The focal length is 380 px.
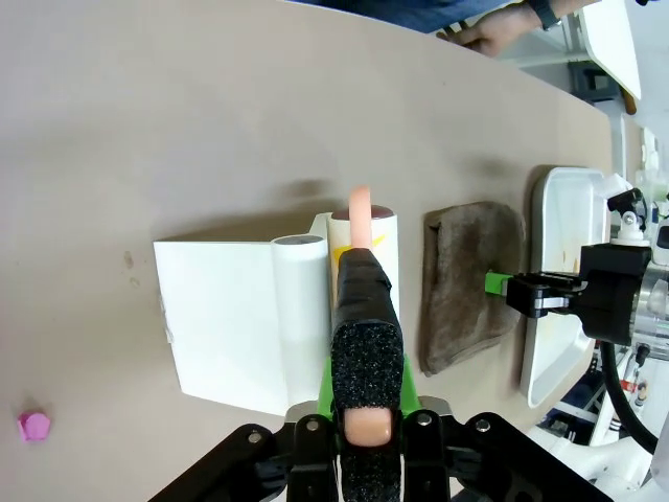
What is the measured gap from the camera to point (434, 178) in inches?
13.24

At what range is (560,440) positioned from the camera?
692mm

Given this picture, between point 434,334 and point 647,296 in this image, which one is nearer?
point 647,296

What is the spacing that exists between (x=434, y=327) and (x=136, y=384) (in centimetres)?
26.2

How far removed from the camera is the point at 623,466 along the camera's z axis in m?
0.554

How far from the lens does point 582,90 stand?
2472 millimetres

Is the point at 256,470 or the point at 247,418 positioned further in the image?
the point at 247,418

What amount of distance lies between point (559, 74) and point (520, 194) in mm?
2735

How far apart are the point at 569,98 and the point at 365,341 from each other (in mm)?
616

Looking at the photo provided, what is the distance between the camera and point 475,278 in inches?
14.79

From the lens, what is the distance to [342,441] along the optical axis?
0.318ft

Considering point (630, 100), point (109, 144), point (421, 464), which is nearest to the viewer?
point (421, 464)

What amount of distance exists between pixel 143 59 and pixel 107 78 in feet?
0.084

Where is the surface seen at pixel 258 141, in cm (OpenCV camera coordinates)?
(-5.0, -7.6, 23.9)

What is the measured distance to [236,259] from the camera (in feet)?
0.630

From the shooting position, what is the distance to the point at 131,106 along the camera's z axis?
189 mm

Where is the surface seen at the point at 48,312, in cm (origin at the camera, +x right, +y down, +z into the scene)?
(-16.9, 3.3, 17.8)
